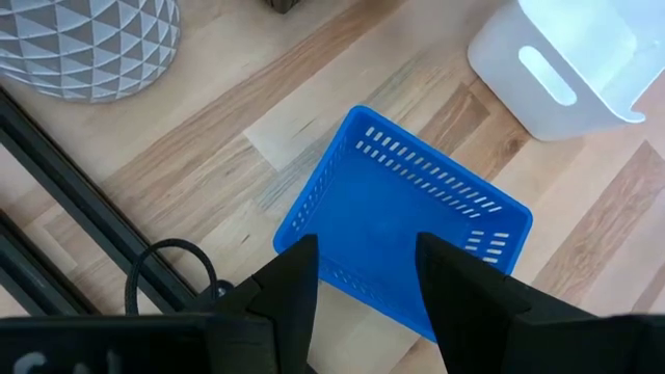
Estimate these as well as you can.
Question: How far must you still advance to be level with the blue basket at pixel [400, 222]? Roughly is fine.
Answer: about 6 in

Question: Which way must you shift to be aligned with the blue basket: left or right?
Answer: right

